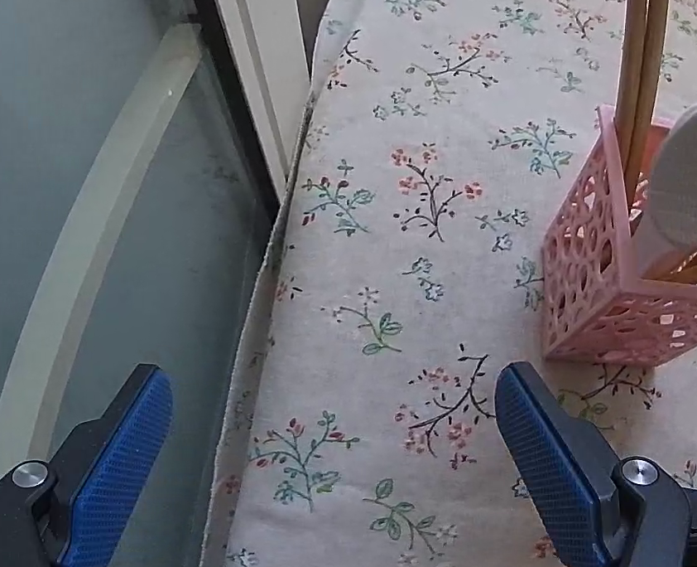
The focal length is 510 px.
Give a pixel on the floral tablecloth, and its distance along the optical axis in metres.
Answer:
(416,150), 0.284 metres

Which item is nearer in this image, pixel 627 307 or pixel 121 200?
pixel 121 200

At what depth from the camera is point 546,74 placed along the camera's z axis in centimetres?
31.0

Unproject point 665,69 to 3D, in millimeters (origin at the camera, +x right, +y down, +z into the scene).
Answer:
(247, -158, 314)

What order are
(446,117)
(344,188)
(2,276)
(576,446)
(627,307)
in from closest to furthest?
(576,446) → (2,276) → (627,307) → (344,188) → (446,117)

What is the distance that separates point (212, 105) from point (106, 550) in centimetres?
16.4

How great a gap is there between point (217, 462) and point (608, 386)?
0.198 m

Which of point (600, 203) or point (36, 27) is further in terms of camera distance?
point (600, 203)

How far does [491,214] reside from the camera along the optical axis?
0.872 feet

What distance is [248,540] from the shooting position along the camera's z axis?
0.209 metres

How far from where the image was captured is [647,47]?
13.4cm

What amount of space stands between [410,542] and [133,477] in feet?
0.519

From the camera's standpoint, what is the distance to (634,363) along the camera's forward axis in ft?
0.749

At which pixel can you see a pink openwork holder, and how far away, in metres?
(623,283), 0.145 metres

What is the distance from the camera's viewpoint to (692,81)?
0.308 meters

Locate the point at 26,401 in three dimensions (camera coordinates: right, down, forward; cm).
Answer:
(-8.3, 3.3, 11.1)

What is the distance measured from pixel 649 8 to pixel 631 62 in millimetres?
22

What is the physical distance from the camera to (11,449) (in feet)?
0.348

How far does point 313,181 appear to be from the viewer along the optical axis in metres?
0.267
